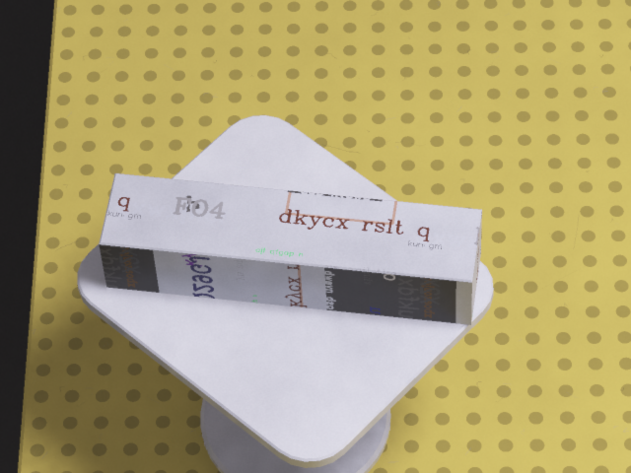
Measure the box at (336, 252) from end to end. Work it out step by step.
Physical span ≈ 17.7 cm
Endpoints: (103, 230), (478, 267)
Span in pixels = √((478 - 103)² + (267 - 230)²) = 377 px
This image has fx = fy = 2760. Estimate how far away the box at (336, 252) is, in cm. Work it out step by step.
Depth = focal length · physical span / span in pixels = 2760 · 17.7 / 377 = 129.6 cm
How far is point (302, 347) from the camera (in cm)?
130.7
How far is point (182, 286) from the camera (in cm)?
131.8
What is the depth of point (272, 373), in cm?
129.9
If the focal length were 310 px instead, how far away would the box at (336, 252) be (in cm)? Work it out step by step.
Depth = focal length · physical span / span in pixels = 310 · 17.7 / 377 = 14.6 cm
